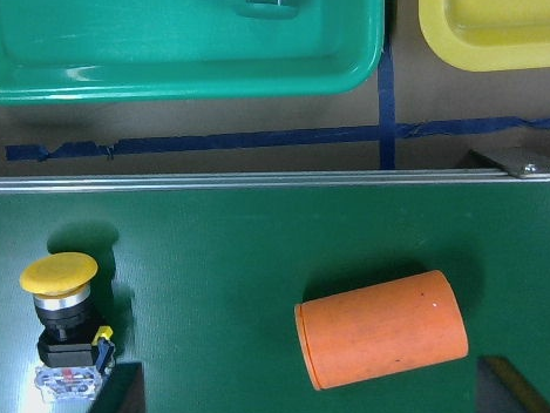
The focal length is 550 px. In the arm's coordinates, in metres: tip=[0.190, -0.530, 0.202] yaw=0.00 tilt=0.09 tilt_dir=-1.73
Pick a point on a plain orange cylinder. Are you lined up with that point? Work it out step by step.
Plain orange cylinder: at (372, 332)
Where the gripper would land: (292, 229)
Gap right in the picture ≈ 0.040 m
Gap up in the picture ≈ -0.046 m
Picture right, in the arm's axes = (cos(yaw), sin(yaw)) = (cos(0.00), sin(0.00)) = (1.000, 0.000)
Picture up, in the arm's axes = (-sin(yaw), cos(yaw)) = (0.000, 1.000)
Move = gap right × picture right + gap up × picture up = 0.040 × (1.000, 0.000) + (-0.046) × (0.000, 1.000) = (0.040, -0.046) m
Goal = tip + move = (0.190, -0.530) + (0.040, -0.046) = (0.230, -0.576) m
Length of the move = √(0.040² + (-0.046)²) = 0.061 m
Lined up (within 0.02 m)? 0.061 ≥ 0.02, so no
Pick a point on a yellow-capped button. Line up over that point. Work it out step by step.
Yellow-capped button: at (54, 275)
Where the gripper would land: (292, 229)
Gap right in the picture ≈ -0.124 m
Gap up in the picture ≈ -0.018 m
Picture right, in the arm's axes = (cos(yaw), sin(yaw)) = (cos(0.00), sin(0.00)) = (1.000, 0.000)
Picture up, in the arm's axes = (-sin(yaw), cos(yaw)) = (0.000, 1.000)
Move = gap right × picture right + gap up × picture up = -0.124 × (1.000, 0.000) + (-0.018) × (0.000, 1.000) = (-0.124, -0.018) m
Goal = tip + move = (0.190, -0.530) + (-0.124, -0.018) = (0.066, -0.548) m
Length of the move = √((-0.124)² + (-0.018)²) = 0.125 m
Lined up before the move (within 0.02 m)? 0.125 ≥ 0.02, so no
